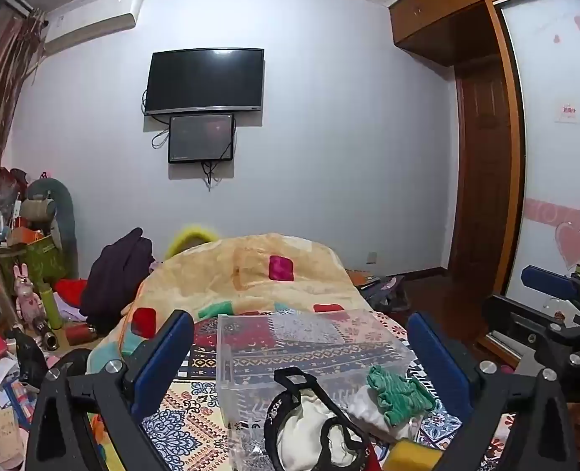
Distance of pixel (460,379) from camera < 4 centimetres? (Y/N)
N.

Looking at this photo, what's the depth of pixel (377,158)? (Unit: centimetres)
Approximately 175.7 centimetres.

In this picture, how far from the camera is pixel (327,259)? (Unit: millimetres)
947 millimetres, roughly.

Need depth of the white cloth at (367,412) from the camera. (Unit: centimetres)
Roughly 22.6 centimetres.

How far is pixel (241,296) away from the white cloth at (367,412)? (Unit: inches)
19.9 inches

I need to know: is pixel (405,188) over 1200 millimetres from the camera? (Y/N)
Y.

